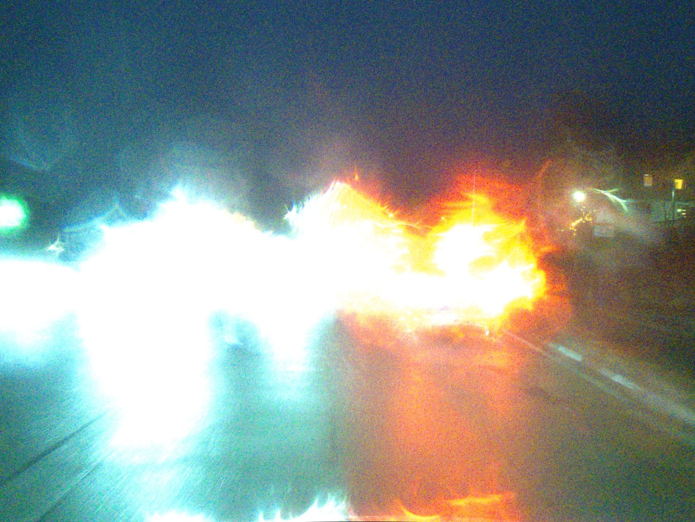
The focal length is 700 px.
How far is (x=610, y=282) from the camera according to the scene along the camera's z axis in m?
34.6

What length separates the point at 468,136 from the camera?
31292mm

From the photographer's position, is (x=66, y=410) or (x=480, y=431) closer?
(x=480, y=431)

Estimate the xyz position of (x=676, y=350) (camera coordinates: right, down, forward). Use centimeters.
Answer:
(529, 138, 1118)

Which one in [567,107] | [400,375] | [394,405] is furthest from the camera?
[567,107]

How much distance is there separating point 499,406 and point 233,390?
303cm

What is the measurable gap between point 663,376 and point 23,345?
9.91 meters

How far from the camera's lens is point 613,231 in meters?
20.5

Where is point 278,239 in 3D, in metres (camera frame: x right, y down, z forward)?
(-7.19, -2.10, 72.96)

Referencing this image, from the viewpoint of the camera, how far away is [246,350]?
11546mm

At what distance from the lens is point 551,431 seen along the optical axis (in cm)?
655

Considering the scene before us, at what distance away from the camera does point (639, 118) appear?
20353 millimetres

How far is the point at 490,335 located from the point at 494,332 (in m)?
0.11

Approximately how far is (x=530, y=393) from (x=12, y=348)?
8.14m

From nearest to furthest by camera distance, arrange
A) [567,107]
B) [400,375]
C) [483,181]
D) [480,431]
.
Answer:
[480,431], [400,375], [567,107], [483,181]

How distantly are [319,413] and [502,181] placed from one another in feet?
84.5

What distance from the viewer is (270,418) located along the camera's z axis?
22.9ft

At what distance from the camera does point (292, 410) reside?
7060mm

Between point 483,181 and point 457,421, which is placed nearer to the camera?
point 457,421

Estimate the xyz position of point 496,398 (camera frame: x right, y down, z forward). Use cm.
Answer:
(168, 147, 787)

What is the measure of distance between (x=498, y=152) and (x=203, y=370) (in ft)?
79.3

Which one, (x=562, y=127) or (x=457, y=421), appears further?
(x=562, y=127)

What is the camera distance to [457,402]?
24.9 feet
